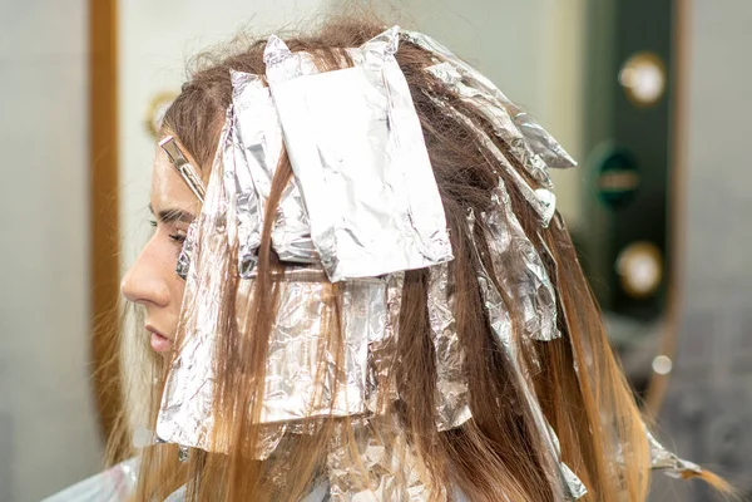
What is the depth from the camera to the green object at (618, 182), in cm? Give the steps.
Edge pixels: (618, 148), (618, 209)
Real size parallel to the image plane: about 5.3 cm
Size in pixels = 209 - 148 = 61 px
Focal length: about 2300 px
Distance from the camera = focal length * real size / size in pixels = 2300 * 5.3 / 61 = 199.8 cm
